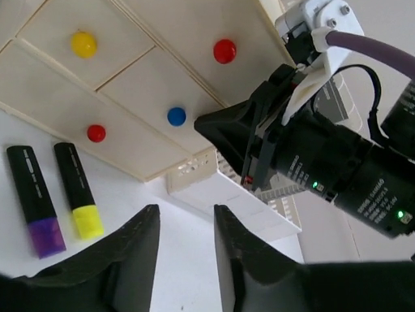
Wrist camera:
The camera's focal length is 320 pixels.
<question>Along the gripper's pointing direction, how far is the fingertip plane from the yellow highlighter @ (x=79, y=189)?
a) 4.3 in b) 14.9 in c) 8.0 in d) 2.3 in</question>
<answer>a</answer>
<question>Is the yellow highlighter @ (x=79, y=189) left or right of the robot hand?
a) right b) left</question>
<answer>b</answer>
